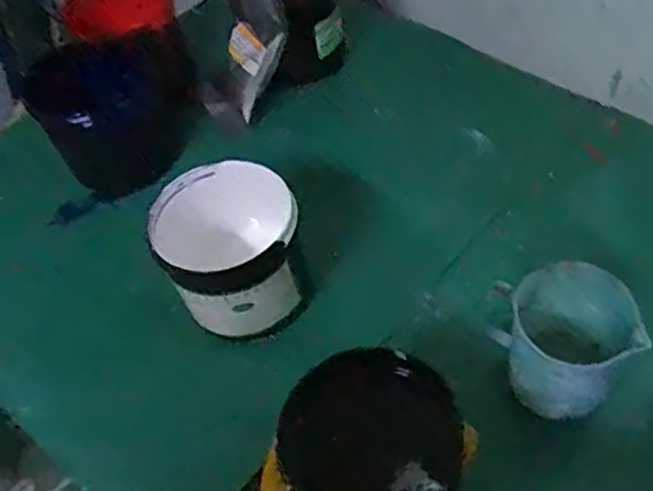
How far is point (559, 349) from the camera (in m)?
0.53
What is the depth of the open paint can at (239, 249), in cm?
62.0
